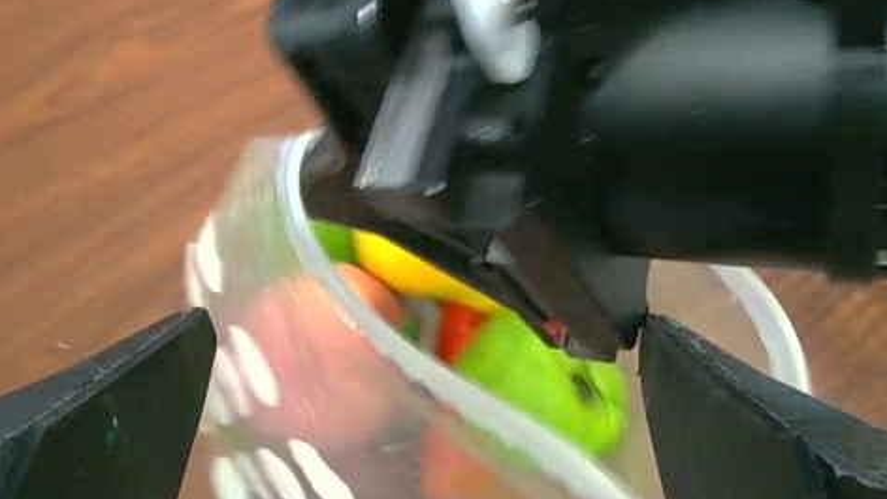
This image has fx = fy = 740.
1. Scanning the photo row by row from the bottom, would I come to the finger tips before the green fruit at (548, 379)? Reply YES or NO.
NO
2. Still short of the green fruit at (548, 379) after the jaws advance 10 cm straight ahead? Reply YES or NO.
NO
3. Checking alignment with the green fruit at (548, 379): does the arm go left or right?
Right
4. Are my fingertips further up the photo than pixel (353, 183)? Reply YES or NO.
NO
